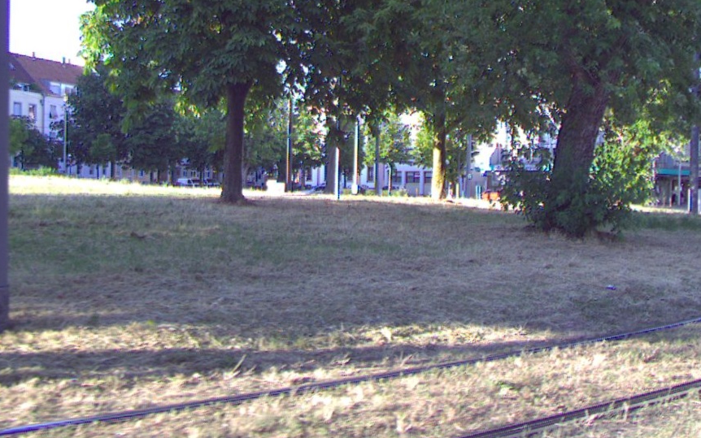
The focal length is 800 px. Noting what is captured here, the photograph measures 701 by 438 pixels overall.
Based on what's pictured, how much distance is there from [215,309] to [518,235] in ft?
31.3

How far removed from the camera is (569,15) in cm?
1489

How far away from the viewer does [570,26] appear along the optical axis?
1765cm

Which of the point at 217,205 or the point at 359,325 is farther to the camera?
the point at 217,205

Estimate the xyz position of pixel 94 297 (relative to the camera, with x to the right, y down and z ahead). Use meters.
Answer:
(-2.49, 0.73, 7.66)

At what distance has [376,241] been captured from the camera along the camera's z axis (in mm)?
13488

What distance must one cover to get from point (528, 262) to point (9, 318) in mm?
8138

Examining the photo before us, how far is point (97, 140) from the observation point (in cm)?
7496

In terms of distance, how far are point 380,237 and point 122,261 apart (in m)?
5.61

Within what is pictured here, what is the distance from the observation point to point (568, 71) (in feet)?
55.1

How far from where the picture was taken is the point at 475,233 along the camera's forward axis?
16.2 metres

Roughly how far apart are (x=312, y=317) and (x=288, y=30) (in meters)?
11.6

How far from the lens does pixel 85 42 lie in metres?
22.8

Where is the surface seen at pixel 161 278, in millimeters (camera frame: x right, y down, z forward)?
(-2099, 633, 8747)

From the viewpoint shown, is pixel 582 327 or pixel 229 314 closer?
pixel 229 314

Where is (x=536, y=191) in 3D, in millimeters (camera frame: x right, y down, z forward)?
(3805, -573, 16989)

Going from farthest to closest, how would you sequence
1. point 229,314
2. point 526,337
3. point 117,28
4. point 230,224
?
point 117,28, point 230,224, point 526,337, point 229,314

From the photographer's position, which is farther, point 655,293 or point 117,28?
point 117,28

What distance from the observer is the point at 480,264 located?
39.3ft

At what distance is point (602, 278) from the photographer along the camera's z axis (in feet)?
38.8

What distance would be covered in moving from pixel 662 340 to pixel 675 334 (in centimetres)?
43

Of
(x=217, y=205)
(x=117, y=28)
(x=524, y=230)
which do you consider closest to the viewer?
(x=524, y=230)

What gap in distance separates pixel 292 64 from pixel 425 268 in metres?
8.85
